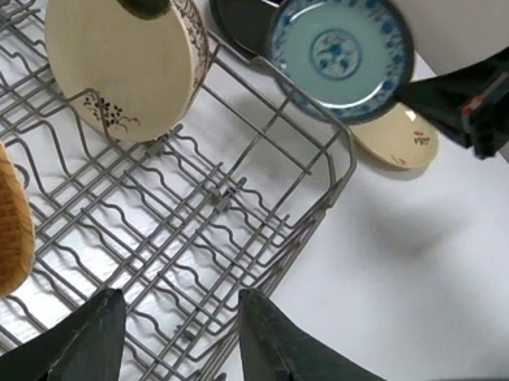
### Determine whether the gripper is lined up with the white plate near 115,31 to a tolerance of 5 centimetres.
no

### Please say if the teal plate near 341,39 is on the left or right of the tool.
right

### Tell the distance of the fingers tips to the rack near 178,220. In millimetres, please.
about 318 millimetres

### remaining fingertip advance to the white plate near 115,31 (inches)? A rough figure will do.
about 13 inches

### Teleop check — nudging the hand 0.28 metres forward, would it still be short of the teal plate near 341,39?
yes

